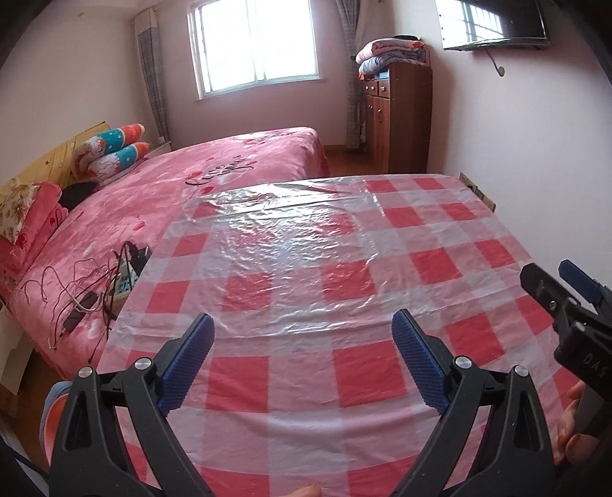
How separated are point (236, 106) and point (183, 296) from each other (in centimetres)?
263.6

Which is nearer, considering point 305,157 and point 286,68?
point 305,157

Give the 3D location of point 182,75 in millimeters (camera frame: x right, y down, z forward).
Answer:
(-1417, -2064, 1925)

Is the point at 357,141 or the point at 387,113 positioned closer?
the point at 387,113

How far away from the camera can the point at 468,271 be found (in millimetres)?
240

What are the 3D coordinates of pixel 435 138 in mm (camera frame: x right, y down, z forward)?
(870, -729, 1233)

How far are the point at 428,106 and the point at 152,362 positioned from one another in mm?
1730

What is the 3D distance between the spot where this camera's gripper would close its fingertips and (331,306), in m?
0.111

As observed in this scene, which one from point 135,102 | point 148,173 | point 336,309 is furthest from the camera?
point 135,102

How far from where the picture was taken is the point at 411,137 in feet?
4.388

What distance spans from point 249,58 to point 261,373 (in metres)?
2.892

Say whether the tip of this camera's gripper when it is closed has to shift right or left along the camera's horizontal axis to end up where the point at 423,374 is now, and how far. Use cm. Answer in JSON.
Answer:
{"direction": "right", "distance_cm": 4.8}

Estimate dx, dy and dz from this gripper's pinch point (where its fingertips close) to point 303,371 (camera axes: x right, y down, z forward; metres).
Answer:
(0.001, 0.070, 0.053)

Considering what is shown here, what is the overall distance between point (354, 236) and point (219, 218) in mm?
239

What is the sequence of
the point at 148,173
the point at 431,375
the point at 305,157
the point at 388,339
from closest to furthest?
the point at 431,375 → the point at 388,339 → the point at 305,157 → the point at 148,173

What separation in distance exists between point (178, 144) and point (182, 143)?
73 mm

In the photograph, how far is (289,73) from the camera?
2036mm

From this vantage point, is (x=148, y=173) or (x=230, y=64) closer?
(x=148, y=173)

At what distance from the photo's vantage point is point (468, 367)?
0.199ft

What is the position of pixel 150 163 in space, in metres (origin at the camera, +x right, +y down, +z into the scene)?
(-1.230, -0.699, 1.516)

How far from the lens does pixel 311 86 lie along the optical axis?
2048 mm

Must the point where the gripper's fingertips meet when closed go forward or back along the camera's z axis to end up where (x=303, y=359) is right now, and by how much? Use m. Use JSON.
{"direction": "forward", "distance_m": 0.062}

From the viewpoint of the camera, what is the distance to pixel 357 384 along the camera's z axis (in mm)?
168

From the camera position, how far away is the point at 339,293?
0.808ft

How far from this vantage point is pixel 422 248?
283mm

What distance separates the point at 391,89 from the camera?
1.148 m

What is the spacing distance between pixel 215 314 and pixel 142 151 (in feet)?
7.143
